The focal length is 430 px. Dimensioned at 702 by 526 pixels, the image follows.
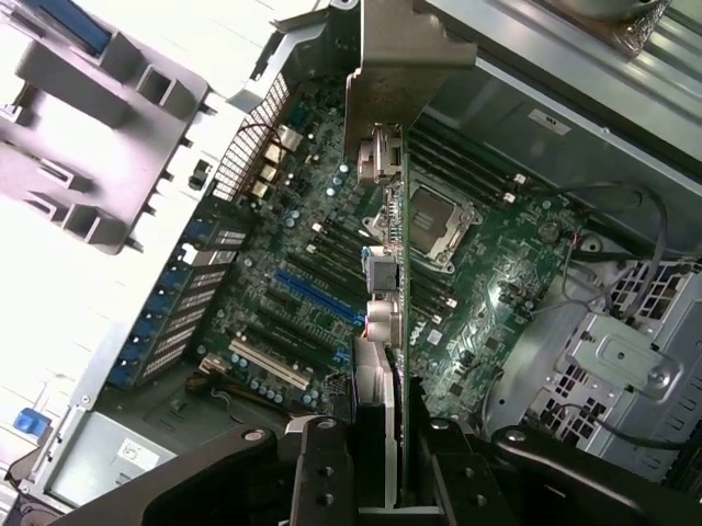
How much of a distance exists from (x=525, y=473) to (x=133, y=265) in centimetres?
44.4

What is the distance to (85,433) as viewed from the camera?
28.9 centimetres

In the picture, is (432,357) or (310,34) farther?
(432,357)

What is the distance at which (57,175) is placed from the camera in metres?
0.414

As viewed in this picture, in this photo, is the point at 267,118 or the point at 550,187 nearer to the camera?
the point at 267,118

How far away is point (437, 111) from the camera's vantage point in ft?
1.355

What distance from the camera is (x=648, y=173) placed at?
0.292 m

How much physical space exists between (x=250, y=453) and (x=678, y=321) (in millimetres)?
391

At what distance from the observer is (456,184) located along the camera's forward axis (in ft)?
1.388

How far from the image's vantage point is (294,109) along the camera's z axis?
409 mm

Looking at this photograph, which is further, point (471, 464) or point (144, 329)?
point (144, 329)

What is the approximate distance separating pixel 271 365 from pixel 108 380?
0.148 metres

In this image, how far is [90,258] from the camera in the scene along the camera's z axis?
45.0cm

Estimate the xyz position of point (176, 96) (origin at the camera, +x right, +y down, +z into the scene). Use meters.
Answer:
(-0.166, -0.164, 0.410)

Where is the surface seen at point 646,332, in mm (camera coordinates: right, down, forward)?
(252, 55, 363)

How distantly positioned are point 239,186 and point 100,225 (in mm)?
144

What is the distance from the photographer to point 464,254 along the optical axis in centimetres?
42.7

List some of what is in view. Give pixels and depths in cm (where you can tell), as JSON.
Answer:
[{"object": "motherboard", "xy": [494, 296], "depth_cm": 42.9}, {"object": "gpu", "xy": [384, 329]}]
